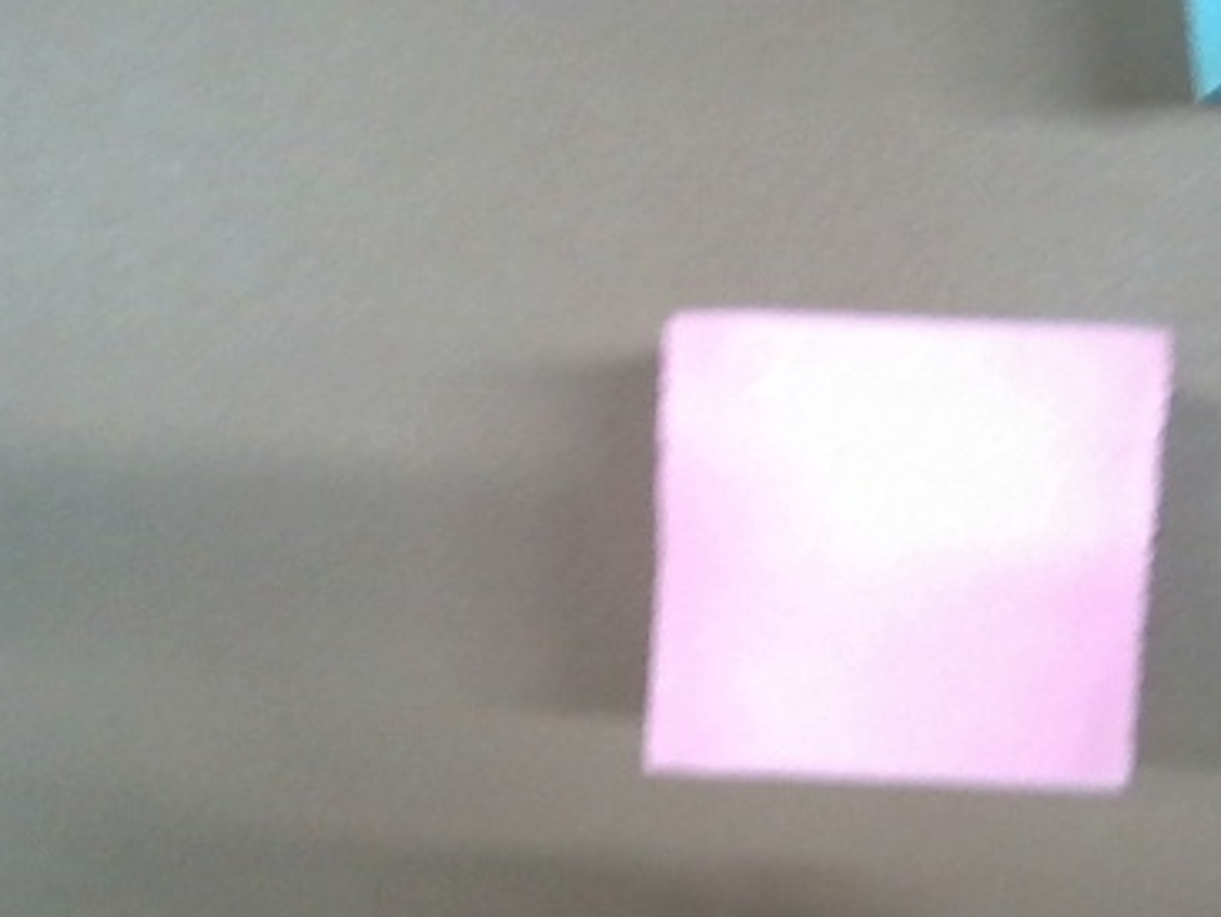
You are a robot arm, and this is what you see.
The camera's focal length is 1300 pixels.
In terms of width, is the small matte pink foam cube at <908, 503> smaller than 4.5 inches?
yes

Would the small matte pink foam cube at <908, 503> have to shift to the right or to the left to be centred horizontally in the shot?
left

